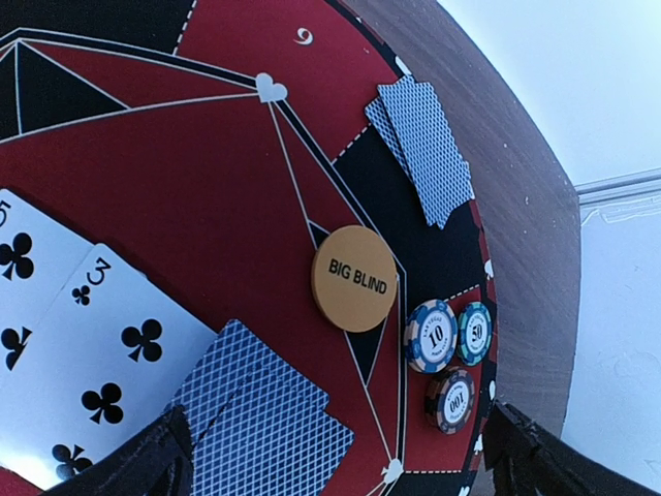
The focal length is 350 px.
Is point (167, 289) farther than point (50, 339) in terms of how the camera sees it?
Yes

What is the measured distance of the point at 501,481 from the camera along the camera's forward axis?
0.078 metres

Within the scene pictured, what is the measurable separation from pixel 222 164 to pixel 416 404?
0.157 meters

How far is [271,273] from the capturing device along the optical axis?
13.6 centimetres

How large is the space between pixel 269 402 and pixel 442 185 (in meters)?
0.160

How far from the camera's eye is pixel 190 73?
0.404 feet

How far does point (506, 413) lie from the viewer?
8.2 cm

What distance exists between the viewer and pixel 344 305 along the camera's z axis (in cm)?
15.2

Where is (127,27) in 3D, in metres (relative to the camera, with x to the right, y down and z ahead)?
(-0.085, -0.088, 0.106)

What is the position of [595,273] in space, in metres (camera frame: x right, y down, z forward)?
(0.414, 0.045, 0.451)

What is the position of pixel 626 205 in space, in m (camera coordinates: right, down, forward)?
(0.473, -0.064, 0.431)

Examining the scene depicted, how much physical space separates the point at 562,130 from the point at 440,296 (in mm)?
366

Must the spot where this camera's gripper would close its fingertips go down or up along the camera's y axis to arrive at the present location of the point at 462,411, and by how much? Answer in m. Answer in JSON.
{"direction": "down", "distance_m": 0.047}

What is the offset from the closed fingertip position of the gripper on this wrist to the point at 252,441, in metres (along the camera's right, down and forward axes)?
(-0.033, 0.021, 0.025)

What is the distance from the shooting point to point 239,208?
0.131 meters

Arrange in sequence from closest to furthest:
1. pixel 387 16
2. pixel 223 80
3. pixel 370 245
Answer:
pixel 223 80, pixel 370 245, pixel 387 16

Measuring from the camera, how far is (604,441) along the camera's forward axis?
1.091 feet

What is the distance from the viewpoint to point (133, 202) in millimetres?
107

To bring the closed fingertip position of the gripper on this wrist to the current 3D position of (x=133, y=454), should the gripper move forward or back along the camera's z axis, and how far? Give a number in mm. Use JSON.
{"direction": "back", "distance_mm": 30}

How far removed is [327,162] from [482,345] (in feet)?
0.508

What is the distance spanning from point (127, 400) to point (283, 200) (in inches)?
3.83

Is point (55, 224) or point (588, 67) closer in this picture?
point (55, 224)

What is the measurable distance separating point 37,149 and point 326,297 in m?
0.127

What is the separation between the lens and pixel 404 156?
189 mm

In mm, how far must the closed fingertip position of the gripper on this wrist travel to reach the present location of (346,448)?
64

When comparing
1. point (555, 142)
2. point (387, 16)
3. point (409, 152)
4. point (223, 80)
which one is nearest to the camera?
point (223, 80)

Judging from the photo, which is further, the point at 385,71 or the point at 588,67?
the point at 588,67
